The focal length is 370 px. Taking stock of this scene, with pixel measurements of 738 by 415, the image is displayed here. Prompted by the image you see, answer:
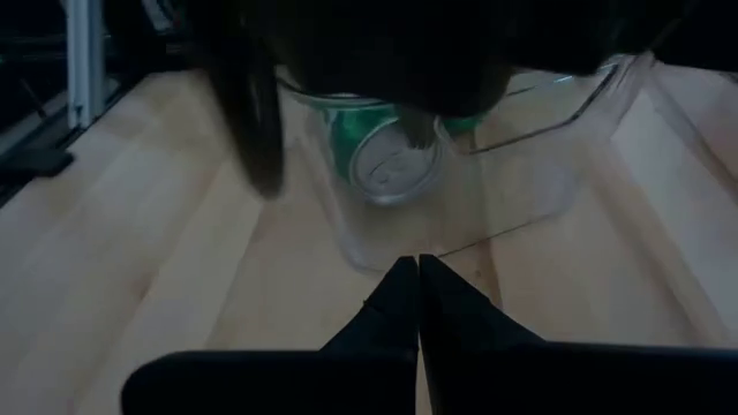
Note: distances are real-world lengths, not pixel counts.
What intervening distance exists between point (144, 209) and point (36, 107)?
233 mm

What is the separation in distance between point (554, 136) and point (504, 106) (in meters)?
0.05

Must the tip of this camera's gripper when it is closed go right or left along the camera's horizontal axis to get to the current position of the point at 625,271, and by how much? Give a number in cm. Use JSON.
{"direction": "right", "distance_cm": 11.6}

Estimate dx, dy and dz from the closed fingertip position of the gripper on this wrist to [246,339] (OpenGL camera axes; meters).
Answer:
(-0.070, -0.043, -0.068)

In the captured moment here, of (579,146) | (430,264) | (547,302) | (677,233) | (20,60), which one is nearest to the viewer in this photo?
(430,264)

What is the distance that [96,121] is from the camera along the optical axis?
0.35 meters

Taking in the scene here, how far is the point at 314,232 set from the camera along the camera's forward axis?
222mm

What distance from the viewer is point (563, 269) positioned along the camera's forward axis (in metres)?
0.19

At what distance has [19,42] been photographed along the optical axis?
44.6cm

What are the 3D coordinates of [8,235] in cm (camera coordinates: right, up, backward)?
(-23.8, -1.7, -24.4)

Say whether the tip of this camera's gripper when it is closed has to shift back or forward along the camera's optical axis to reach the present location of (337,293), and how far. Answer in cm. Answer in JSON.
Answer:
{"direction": "forward", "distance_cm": 8.2}

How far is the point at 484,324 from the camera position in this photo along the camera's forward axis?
2.60 inches

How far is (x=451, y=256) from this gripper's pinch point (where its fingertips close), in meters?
0.10

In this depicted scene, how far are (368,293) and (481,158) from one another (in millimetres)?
129

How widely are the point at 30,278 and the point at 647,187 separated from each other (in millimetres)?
369

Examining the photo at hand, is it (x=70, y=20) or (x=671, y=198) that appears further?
(x=70, y=20)

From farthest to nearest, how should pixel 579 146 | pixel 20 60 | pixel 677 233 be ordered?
pixel 20 60 → pixel 579 146 → pixel 677 233

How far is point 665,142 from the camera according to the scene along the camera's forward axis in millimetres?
252

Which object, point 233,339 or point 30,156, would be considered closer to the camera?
point 233,339

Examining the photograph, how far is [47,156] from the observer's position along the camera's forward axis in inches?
11.76

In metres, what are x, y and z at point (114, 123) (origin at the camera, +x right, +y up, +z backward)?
(-0.235, 0.078, -0.340)

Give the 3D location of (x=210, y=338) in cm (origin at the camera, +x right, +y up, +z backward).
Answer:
(-7.7, -6.2, -17.9)

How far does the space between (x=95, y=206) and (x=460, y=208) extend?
24.7cm

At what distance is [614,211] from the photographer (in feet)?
0.70

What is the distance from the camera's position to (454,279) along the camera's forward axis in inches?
3.48

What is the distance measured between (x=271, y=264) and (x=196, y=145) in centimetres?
15.1
